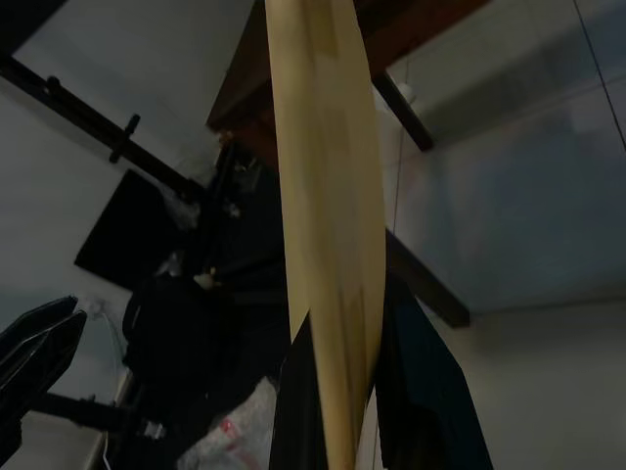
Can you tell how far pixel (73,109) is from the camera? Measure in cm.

Approximately 127.0 cm

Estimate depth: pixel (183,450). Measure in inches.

Approximately 41.2 in

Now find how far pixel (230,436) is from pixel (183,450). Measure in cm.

Approximately 27.6 cm

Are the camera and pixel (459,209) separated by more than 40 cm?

Yes

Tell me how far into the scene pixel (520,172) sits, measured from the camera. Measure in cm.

Approximately 86.2 cm

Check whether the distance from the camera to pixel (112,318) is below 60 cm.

No

